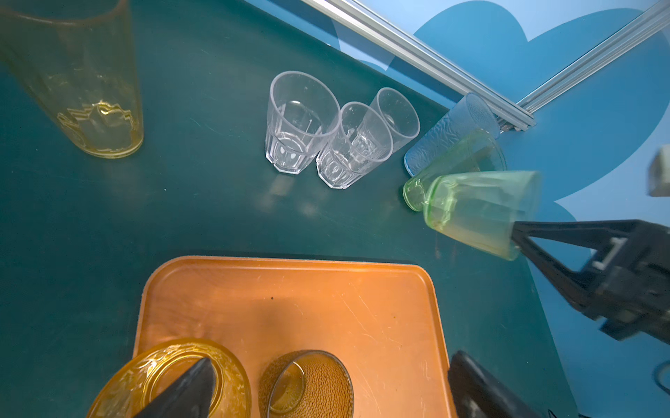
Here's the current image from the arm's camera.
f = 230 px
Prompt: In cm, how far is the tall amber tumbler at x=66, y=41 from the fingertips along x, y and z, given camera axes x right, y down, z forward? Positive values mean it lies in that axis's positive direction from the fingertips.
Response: (-14.8, -15.2, 3.9)

